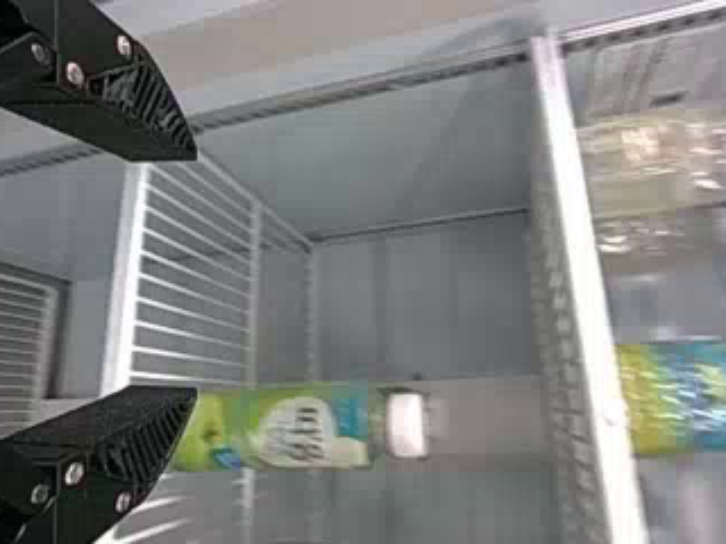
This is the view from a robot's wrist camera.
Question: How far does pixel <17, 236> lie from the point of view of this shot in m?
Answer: Estimated at 0.609 m.

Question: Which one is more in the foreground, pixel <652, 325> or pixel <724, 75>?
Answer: It's pixel <724, 75>.

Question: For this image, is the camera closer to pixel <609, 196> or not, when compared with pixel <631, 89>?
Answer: yes

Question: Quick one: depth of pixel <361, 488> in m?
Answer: 0.589 m or so.

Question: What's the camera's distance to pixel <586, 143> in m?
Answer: It's 0.288 m away.

